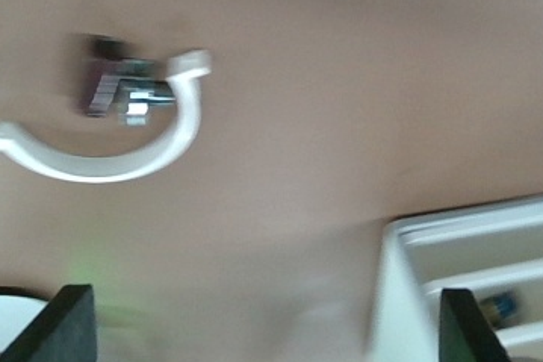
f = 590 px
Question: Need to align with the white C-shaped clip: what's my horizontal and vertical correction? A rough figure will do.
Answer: left by 23 cm / up by 0 cm

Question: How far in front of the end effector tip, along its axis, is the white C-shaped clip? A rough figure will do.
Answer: approx. 31 cm

